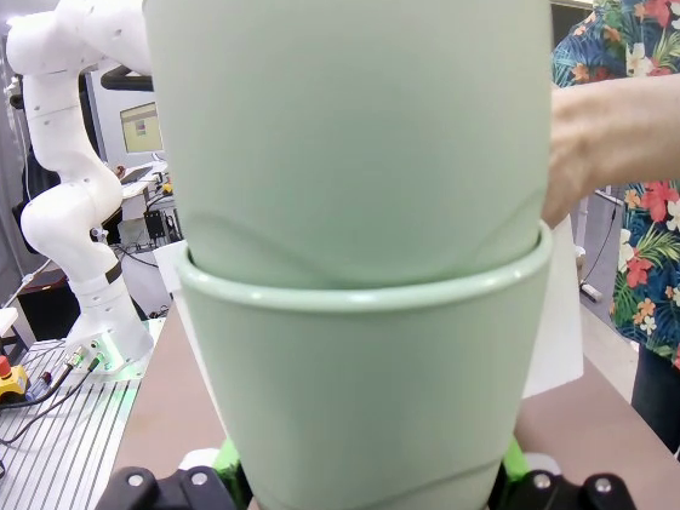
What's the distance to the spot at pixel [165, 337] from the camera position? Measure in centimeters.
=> About 68 centimeters from the camera.
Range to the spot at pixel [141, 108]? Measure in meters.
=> Around 2.97 meters.
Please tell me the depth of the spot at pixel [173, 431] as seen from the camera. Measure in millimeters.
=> I'd estimate 473 millimeters.
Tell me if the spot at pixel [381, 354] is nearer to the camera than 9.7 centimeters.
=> Yes
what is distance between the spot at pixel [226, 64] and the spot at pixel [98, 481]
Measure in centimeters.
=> Around 74 centimeters, point to point.
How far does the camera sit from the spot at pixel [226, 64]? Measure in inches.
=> Maybe 2 inches.
